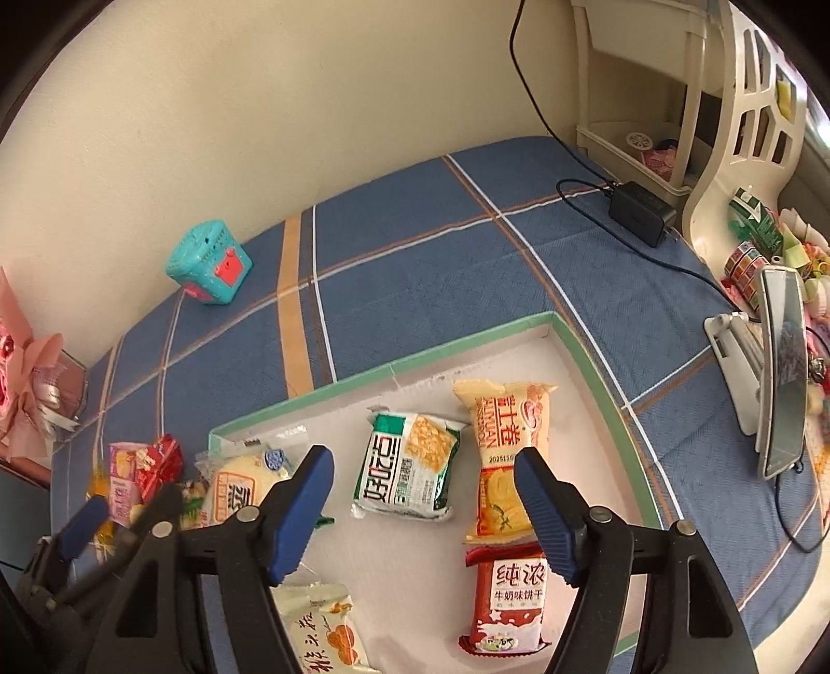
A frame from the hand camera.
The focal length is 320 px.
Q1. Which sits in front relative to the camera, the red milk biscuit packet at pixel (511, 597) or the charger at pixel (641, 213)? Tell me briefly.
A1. The red milk biscuit packet.

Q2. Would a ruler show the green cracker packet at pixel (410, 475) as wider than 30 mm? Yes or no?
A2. yes

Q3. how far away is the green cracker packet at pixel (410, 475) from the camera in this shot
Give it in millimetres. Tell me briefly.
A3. Roughly 182 mm.

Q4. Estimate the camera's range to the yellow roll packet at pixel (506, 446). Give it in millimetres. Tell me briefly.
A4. Close to 165 mm.

